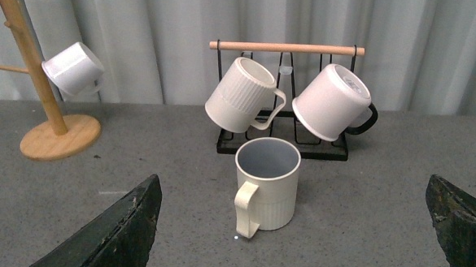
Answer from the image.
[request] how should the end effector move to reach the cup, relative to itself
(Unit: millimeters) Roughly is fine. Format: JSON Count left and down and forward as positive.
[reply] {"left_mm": 0, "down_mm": 194, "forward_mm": 208}
